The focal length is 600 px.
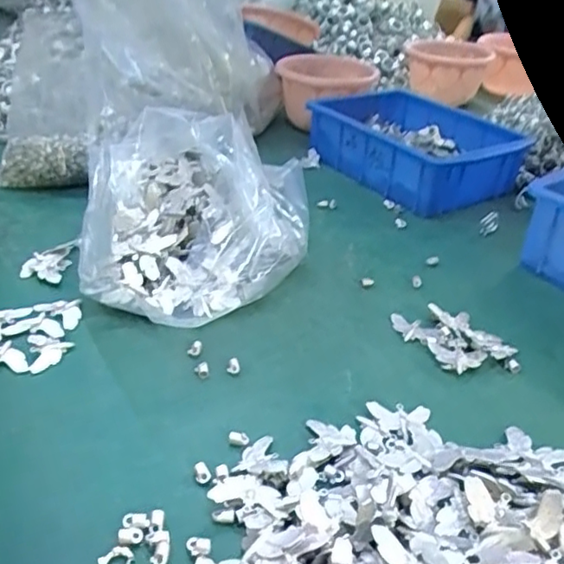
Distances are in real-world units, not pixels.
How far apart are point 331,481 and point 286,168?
1.453 feet

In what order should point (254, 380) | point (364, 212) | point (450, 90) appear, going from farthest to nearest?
point (450, 90)
point (364, 212)
point (254, 380)

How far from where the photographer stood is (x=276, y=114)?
91.5 cm

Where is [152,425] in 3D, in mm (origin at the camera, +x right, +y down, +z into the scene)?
(-83, 92, 385)

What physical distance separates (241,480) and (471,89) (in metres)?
0.877

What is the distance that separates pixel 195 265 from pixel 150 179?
0.343ft

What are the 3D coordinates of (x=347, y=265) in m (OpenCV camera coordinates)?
(0.063, -0.015, 0.576)

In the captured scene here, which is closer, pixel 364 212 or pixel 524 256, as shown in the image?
pixel 524 256

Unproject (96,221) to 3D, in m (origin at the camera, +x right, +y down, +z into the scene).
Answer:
(-0.164, -0.053, 0.529)

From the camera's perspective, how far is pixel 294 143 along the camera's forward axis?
92.8 cm

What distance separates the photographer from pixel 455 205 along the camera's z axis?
2.275ft

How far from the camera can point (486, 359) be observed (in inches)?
18.00

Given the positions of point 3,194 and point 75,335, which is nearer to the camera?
point 75,335

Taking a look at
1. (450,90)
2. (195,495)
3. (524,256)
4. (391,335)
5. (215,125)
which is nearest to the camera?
(195,495)

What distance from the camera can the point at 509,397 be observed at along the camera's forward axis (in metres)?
0.433

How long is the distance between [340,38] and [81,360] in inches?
36.29

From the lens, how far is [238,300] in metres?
0.495

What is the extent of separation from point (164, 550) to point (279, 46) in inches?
34.84

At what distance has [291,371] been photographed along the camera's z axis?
1.447 ft

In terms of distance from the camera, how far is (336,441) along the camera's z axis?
37.6 centimetres

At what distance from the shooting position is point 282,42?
1008mm

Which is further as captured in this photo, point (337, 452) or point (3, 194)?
point (3, 194)

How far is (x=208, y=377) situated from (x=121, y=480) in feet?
0.334
